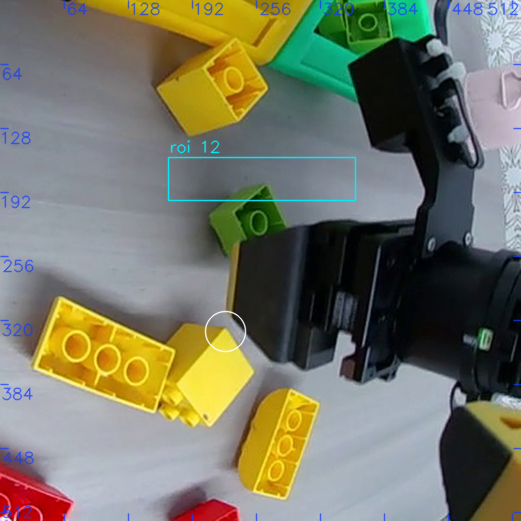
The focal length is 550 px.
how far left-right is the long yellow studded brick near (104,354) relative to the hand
The sideways correction needed to align the end effector with the long yellow studded brick near (104,354) is 4.1 cm left.
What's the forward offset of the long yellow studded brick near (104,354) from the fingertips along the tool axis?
The long yellow studded brick near (104,354) lies ahead of the gripper tips, along the gripper axis, by 11.3 cm.
